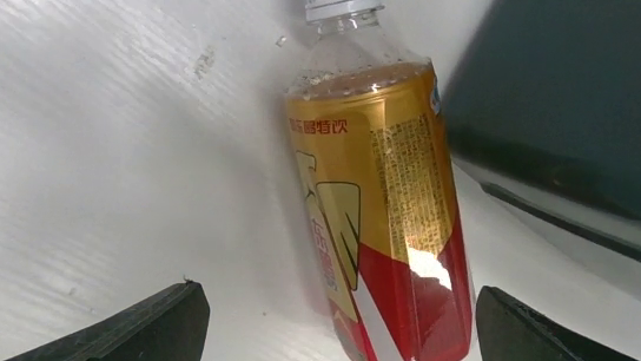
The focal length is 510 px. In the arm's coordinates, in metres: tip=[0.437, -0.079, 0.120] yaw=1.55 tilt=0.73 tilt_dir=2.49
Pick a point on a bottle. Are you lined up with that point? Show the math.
Bottle: at (368, 133)
Going straight down, the gripper lands at: (237, 205)
Gap right in the image: about 0.037 m
Gap up in the image: about 0.038 m
Image right, in the arm's axes = (cos(yaw), sin(yaw)) = (cos(1.55), sin(1.55)) = (0.021, 1.000)
Image up, in the arm's axes = (-sin(yaw), cos(yaw)) = (-1.000, 0.021)
Move = gap right * image right + gap up * image up = 0.037 * (0.021, 1.000) + 0.038 * (-1.000, 0.021) = (-0.037, 0.038) m
Goal = tip + move = (0.437, -0.079) + (-0.037, 0.038) = (0.400, -0.041) m
Distance to move = sqrt((-0.037)^2 + 0.038^2) = 0.053 m
Lined up (within 0.02 m)? 0.053 >= 0.02, so no
